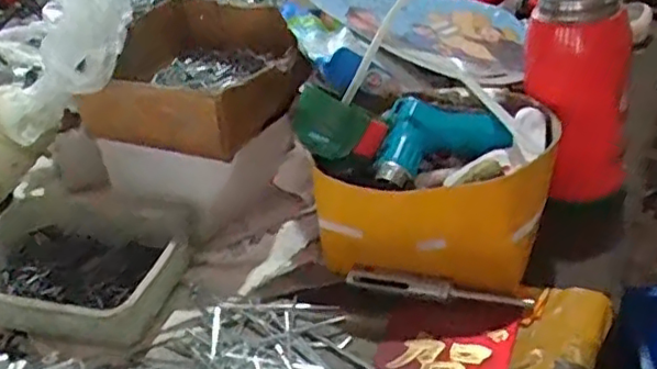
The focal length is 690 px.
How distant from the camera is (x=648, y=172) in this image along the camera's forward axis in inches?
54.12

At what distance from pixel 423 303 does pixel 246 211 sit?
8.03 inches

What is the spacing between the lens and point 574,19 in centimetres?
52.3

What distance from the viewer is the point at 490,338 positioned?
18.37 inches

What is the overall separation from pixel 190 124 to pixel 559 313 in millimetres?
305

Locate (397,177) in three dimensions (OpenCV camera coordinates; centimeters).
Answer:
(4.8, -0.5, 48.5)

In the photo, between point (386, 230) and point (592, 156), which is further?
point (592, 156)

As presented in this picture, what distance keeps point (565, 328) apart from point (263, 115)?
0.28 meters

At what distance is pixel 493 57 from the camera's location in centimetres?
66.2

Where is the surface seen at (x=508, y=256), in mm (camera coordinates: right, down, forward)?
(128, 51, 492)

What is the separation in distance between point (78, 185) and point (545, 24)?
1.575 feet

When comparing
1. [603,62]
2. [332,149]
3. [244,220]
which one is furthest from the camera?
[244,220]

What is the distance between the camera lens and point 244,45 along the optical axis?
2.257 feet

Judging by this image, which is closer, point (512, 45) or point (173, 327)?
point (173, 327)

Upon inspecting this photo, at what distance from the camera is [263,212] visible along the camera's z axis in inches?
25.30

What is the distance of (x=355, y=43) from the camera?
1.846ft

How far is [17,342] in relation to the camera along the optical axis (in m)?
0.53

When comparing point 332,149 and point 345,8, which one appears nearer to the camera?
point 332,149

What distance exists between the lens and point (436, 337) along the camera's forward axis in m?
0.47

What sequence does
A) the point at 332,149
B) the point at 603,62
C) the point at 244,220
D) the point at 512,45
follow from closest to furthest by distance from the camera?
the point at 332,149 < the point at 603,62 < the point at 244,220 < the point at 512,45

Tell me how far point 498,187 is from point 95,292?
0.33 m

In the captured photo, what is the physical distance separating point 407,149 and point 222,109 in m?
0.14

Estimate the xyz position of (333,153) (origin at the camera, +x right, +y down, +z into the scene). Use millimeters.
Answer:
(4, -23, 500)
